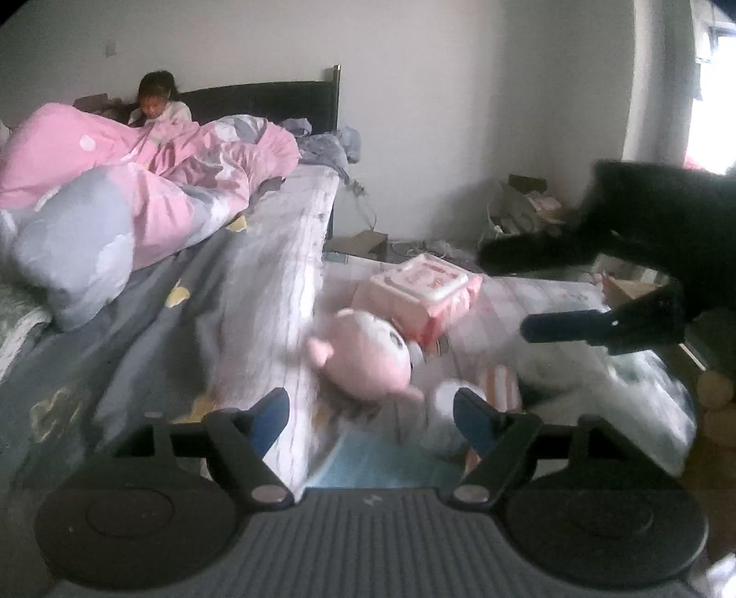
How much distance separates the camera from the dark headboard at x=276, y=99?
1: 1459 mm
2: 321 mm
3: 532 mm
4: 881 mm
1
How much more remote from the camera is the person at x=159, y=104 than the blue sheet at x=377, y=465?
1: 622 mm
2: 981 mm
2
Is the grey sheet at x=138, y=322 located more distant from the camera compared to the point at x=402, y=169?
1: Yes
2: No
2
The mattress at x=281, y=276 is how far from the camera?
1: 744 mm
2: 222 mm
3: 406 mm
4: 121 mm
3
Order the pale checked cloth at x=543, y=295 and the point at x=337, y=451 by distance to the camera: which is closest?
1: the pale checked cloth at x=543, y=295
2: the point at x=337, y=451
2
Estimate the distance that separates the pale checked cloth at x=543, y=295 and the mattress at x=281, y=276.
1: 448 mm
2: 220 mm
1
Depth-wise, how much farther is the point at x=414, y=132 than the point at x=120, y=305?
1: 628 mm
2: 1300 mm
2
Find the real distance, not the image one, between the dark headboard at x=276, y=99 and the point at x=337, y=451.
1: 1757 mm
2: 3419 mm
1
